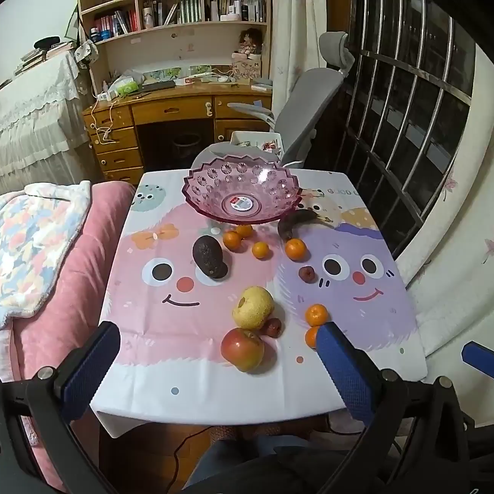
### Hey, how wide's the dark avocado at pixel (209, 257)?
~0.055 m

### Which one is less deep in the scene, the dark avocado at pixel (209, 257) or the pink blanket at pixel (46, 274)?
the dark avocado

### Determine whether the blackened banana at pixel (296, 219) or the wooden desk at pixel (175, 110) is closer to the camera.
the blackened banana

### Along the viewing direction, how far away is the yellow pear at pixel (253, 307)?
~0.350 m

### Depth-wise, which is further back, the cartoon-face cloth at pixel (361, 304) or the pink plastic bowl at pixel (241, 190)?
the pink plastic bowl

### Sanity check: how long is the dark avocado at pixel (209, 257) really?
~0.088 m

